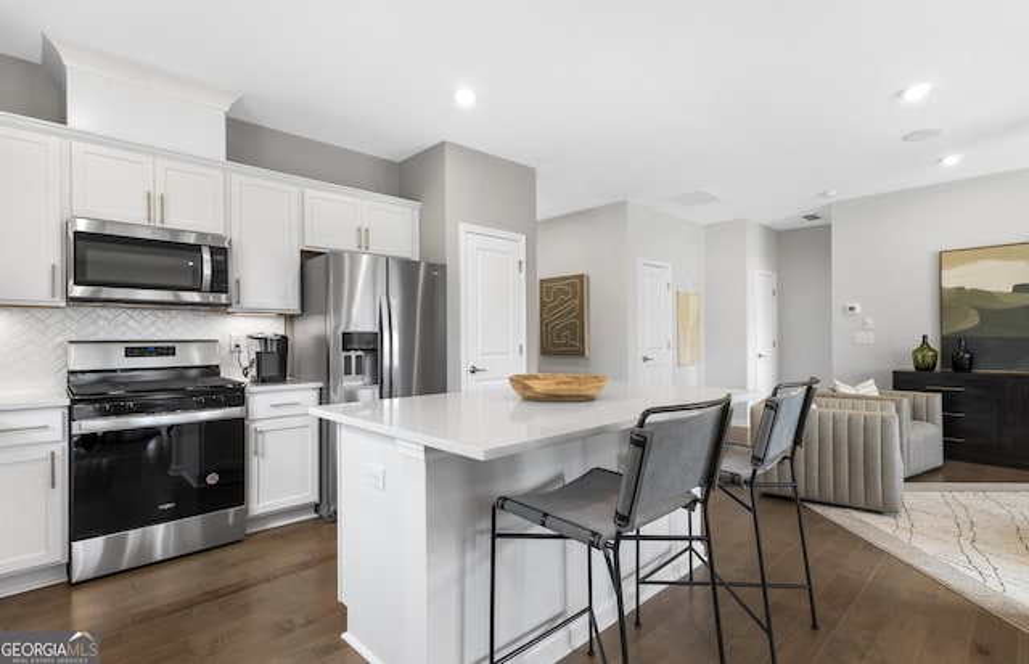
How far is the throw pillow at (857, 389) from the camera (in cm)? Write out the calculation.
Edges: (833, 387), (878, 387)
True size: about 37.8 cm
Size in pixels = 878 - 833 = 45 px
Focal length: about 520 px
Distance from the camera = focal length * true size / size in pixels = 520 * 37.8 / 45 = 436.8 cm
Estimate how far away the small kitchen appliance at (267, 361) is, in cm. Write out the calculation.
Edges: (266, 334), (266, 383)
True size: about 32.2 cm
Size in pixels = 383 - 334 = 49 px
Distance from the camera = focal length * true size / size in pixels = 520 * 32.2 / 49 = 341.7 cm
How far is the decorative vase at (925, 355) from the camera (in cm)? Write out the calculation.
Edges: (925, 334), (925, 371)
True size: about 36.1 cm
Size in pixels = 371 - 334 = 37 px
Distance from the camera = focal length * true size / size in pixels = 520 * 36.1 / 37 = 507.4 cm
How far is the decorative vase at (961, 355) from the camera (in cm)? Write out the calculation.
Edges: (962, 338), (962, 372)
True size: about 31.9 cm
Size in pixels = 372 - 338 = 34 px
Distance from the camera = focal length * true size / size in pixels = 520 * 31.9 / 34 = 487.9 cm
